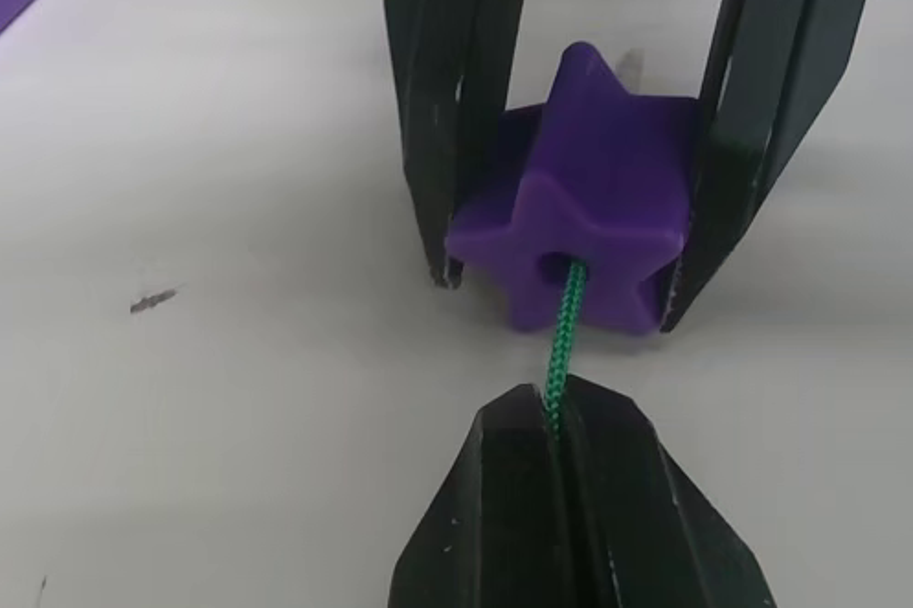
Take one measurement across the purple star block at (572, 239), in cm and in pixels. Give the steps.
Real size ≈ 3.8 cm
Opposite edges: (529, 330), (642, 95)
Size in pixels = √((642 − 529)² + (330 − 95)²) = 261 px
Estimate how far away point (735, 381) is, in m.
0.109
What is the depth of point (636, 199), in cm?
9.4
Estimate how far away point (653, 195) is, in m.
0.095
